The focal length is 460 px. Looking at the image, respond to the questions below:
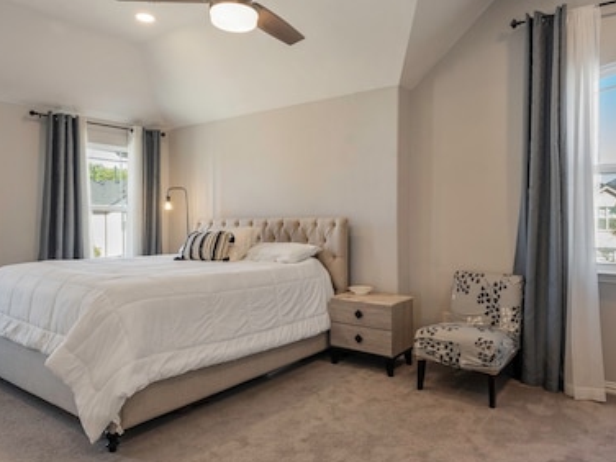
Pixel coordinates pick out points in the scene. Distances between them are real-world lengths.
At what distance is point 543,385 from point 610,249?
1.15 meters

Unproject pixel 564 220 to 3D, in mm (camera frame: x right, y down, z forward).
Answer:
(1880, -81, 3260)

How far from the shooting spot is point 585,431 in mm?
2712

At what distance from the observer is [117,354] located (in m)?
2.63

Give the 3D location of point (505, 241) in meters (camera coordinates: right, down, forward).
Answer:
(1.64, 0.08, 3.71)

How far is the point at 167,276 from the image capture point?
3.12 meters

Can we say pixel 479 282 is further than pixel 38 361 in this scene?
Yes

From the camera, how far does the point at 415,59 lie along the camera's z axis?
3.88m

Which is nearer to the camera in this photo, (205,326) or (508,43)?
(205,326)

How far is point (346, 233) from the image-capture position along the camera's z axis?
4.32m

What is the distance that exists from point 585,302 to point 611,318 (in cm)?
30

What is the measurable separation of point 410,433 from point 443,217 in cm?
198

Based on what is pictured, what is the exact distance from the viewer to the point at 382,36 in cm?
370

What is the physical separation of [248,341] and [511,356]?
74.4 inches

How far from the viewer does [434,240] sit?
4.12 m

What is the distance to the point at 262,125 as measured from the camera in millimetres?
5191

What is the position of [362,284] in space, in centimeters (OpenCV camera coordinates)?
(53, 50, 433)

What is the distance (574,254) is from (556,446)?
4.38 feet

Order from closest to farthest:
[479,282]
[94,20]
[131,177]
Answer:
[479,282], [94,20], [131,177]

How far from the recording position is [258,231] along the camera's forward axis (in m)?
4.87

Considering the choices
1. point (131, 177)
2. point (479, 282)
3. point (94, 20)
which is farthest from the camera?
point (131, 177)

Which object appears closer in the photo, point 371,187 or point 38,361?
point 38,361

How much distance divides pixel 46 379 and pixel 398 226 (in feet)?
9.41
